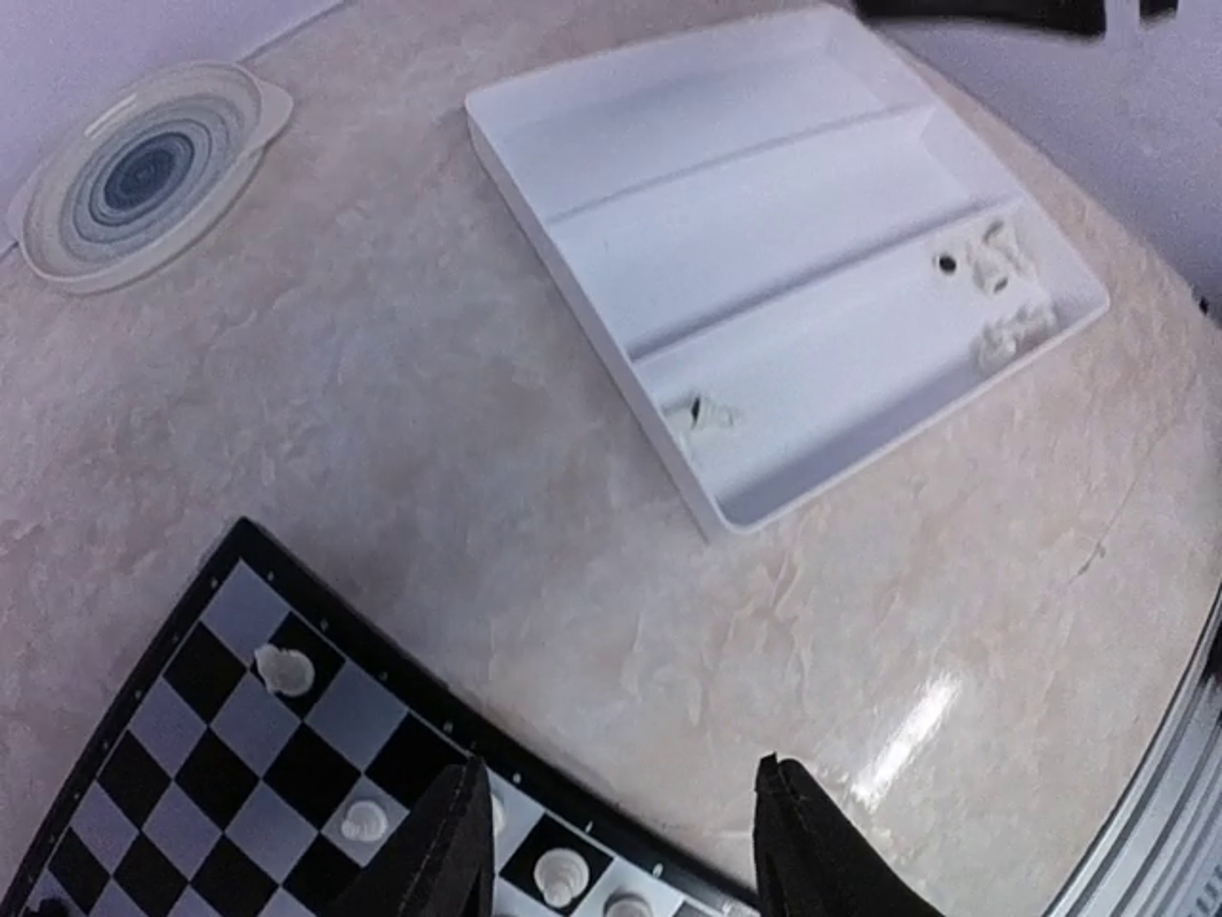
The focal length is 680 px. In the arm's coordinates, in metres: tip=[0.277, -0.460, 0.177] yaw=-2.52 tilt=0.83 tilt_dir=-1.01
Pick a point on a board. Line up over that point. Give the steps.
Board: pixel (191, 746)
Going straight down, the gripper lands at: (593, 743)
Offset right in the picture ≈ -0.166 m
Offset up in the picture ≈ -0.012 m
Picture right, in the arm's axes = (cos(yaw), sin(yaw)) = (cos(-2.52), sin(-2.52)) = (-0.813, -0.582)
Picture up, in the arm's axes = (-sin(yaw), cos(yaw)) = (0.582, -0.813)
Move = offset right * picture right + offset up * picture up = -0.166 * (-0.813, -0.582) + (-0.012) * (0.582, -0.813) = (0.128, 0.106) m
Goal = tip + move = (0.277, -0.460) + (0.128, 0.106) = (0.405, -0.354) m
Length of the move = sqrt(0.128^2 + 0.106^2) = 0.166 m
Lined up before moving (within 0.02 m)? 0.166 >= 0.02, so no
